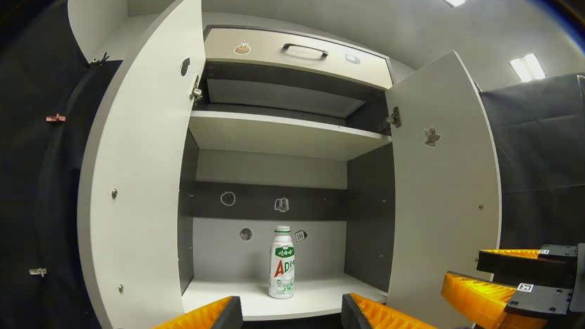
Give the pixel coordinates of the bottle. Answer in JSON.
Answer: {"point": [282, 262]}
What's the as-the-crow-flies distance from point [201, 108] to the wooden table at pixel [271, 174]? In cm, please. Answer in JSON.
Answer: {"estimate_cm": null}
